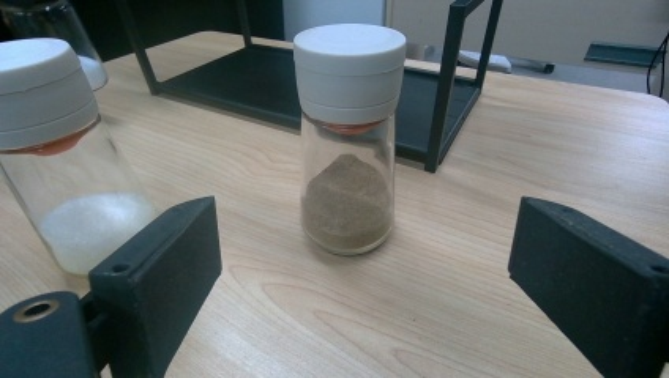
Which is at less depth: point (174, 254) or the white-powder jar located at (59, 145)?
The nearer one is point (174, 254).
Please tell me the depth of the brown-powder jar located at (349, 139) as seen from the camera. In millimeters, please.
Depth: 197 mm.
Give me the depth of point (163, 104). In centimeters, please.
46.4 cm or so.
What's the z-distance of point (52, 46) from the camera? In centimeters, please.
It's roughly 17.3 cm from the lens.
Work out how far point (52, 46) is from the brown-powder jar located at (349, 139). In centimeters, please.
Best guess: 16.0 cm.
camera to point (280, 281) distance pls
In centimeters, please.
Roughly 22.7 cm from the viewpoint.
